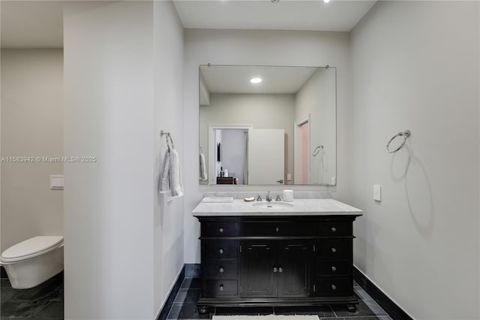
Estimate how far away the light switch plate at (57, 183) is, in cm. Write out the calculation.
Edges: (56, 174), (56, 189)
Physical span: about 16.3 cm
Apparent span = 189 - 174 = 15 px
Focal length: about 210 px
Distance from the camera = focal length * physical span / apparent span = 210 * 16.3 / 15 = 228.2 cm
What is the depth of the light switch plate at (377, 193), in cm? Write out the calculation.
Edges: (377, 184), (377, 201)
Physical span: about 15.4 cm
Apparent span = 201 - 184 = 17 px
Distance from the camera = focal length * physical span / apparent span = 210 * 15.4 / 17 = 190.2 cm
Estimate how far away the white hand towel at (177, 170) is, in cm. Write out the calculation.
Edges: (171, 148), (177, 197)
Physical span: about 37.0 cm
Apparent span = sqrt((177 - 171)^2 + (197 - 148)^2) = 49 px
Distance from the camera = focal length * physical span / apparent span = 210 * 37.0 / 49 = 158.6 cm
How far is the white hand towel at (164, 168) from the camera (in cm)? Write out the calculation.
Edges: (165, 150), (165, 193)
Physical span: about 31.8 cm
Apparent span = 193 - 150 = 43 px
Distance from the camera = focal length * physical span / apparent span = 210 * 31.8 / 43 = 155.3 cm
